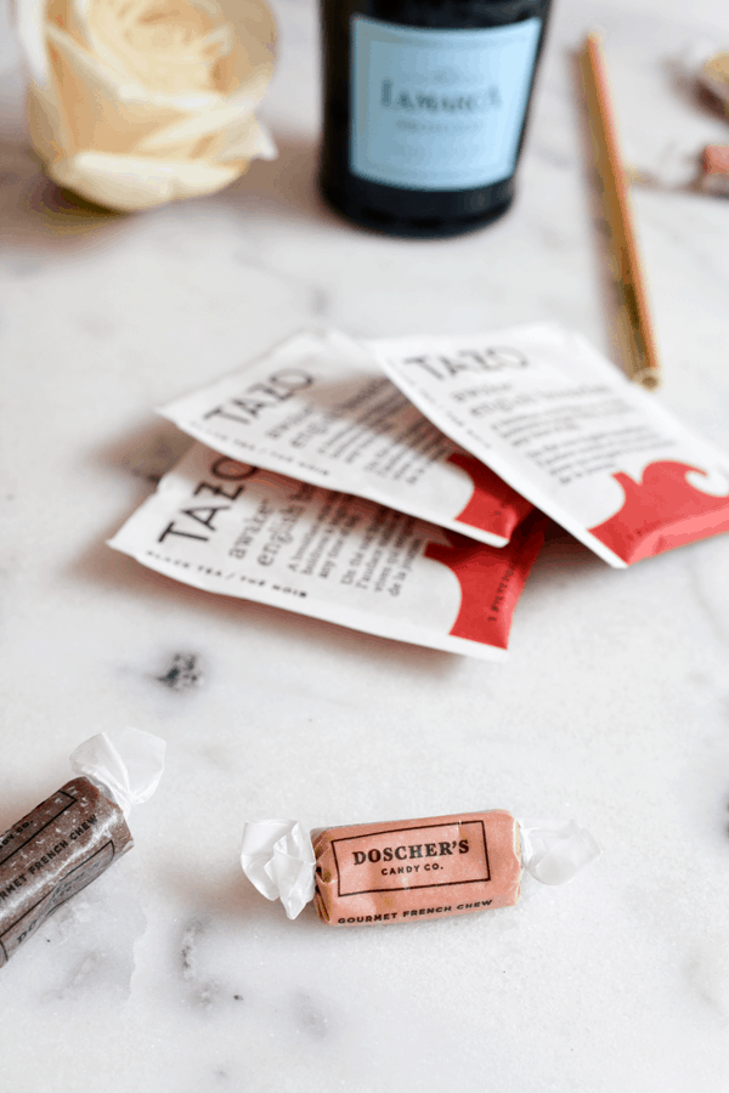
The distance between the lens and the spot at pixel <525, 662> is 0.252 m.
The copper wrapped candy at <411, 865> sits 0.215 m from the camera.
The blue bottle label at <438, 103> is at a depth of 0.321 m.
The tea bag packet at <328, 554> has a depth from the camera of 0.260 m.
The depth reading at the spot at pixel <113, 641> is 0.250 m.
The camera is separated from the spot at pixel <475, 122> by 0.327 m.
